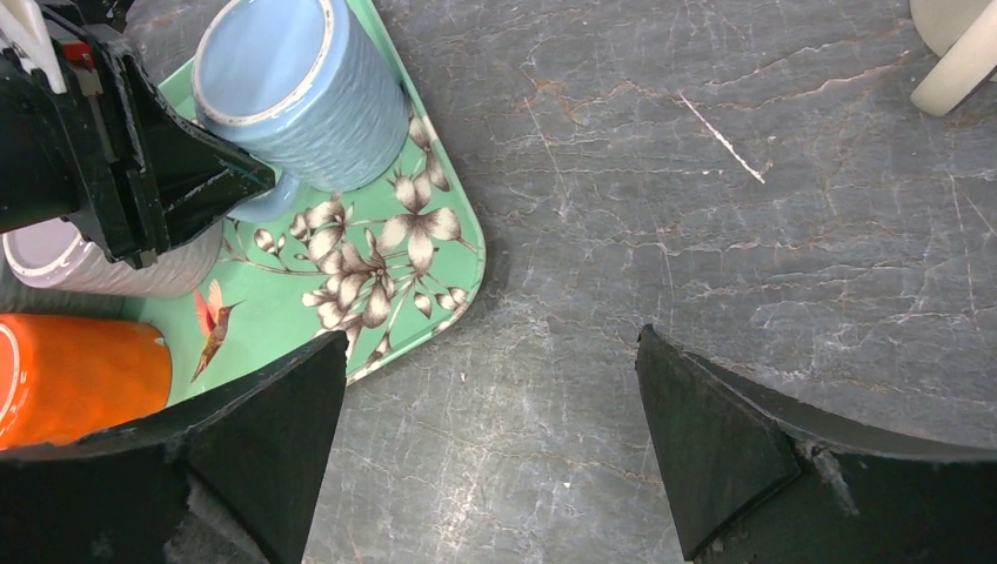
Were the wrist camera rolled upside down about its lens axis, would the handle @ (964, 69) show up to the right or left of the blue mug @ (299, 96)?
Left.
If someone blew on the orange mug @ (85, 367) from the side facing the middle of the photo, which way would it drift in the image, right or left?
Left.
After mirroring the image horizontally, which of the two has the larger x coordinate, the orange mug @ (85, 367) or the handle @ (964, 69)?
The orange mug.
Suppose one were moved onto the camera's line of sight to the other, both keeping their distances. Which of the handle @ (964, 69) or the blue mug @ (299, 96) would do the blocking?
The handle.
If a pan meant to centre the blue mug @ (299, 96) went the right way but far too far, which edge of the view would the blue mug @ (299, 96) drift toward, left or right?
Right.
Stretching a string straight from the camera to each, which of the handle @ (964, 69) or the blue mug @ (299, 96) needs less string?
The handle.
